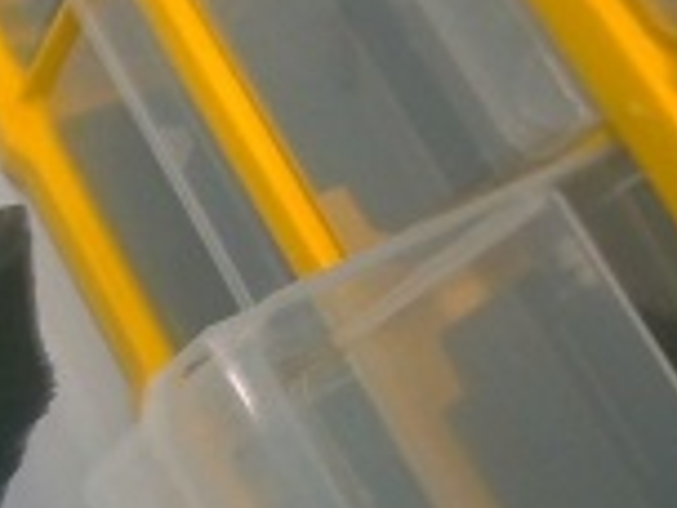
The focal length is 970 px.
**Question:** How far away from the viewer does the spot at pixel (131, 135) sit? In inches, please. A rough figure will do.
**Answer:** 11 in

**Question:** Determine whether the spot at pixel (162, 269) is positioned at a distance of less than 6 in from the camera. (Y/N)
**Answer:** N

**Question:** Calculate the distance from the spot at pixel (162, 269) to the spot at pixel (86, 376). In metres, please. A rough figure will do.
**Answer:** 0.05 m

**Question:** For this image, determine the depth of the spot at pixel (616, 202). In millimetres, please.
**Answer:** 167 mm

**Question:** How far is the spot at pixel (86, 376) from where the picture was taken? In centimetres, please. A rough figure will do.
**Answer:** 31 cm

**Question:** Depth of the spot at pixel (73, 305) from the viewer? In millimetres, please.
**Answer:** 321 mm

